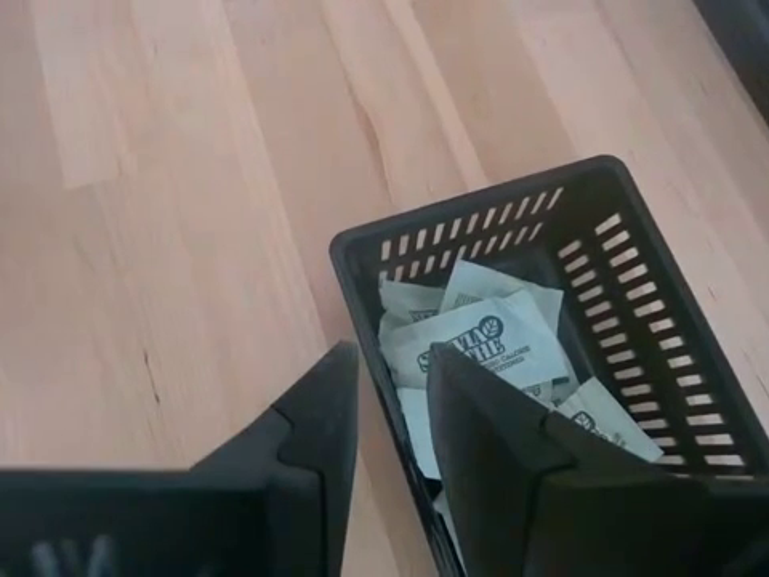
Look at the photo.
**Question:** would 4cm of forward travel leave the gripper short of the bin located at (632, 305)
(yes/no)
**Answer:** Yes.

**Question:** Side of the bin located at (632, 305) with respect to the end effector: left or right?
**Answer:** Right.

